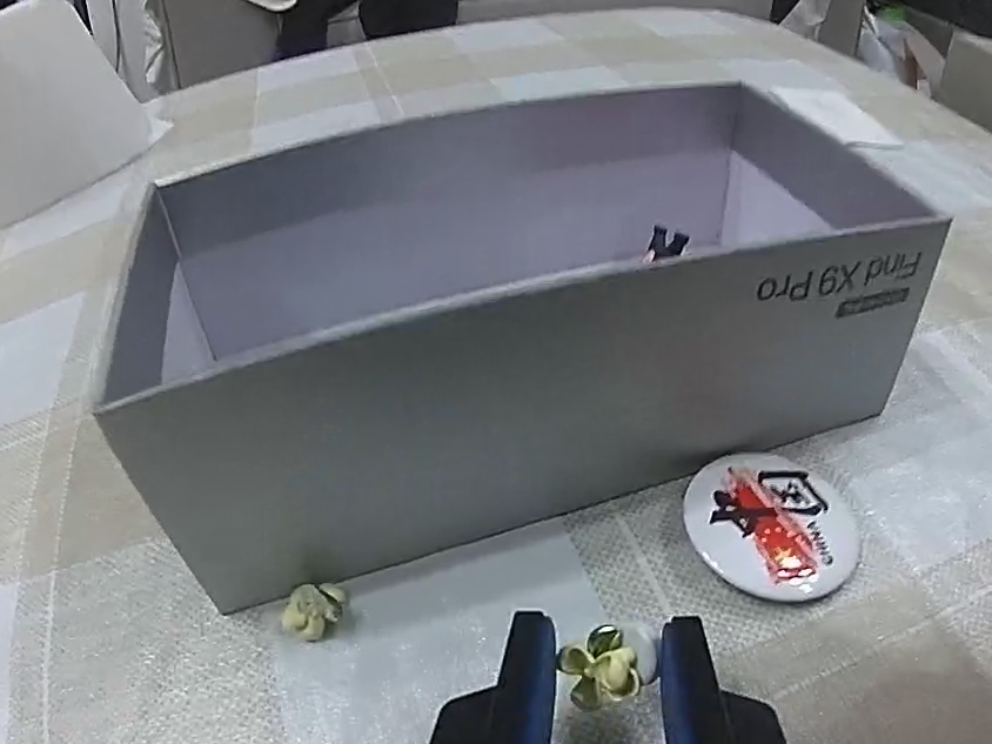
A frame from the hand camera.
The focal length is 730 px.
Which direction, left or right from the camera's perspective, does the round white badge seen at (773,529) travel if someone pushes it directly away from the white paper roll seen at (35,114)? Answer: right
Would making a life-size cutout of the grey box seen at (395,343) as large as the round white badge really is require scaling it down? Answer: yes
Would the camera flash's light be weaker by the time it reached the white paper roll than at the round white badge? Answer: yes
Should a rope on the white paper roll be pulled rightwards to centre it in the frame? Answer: yes
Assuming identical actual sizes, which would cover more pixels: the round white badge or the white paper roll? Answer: the round white badge
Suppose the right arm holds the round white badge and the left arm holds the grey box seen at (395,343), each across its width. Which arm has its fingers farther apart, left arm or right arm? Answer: left arm
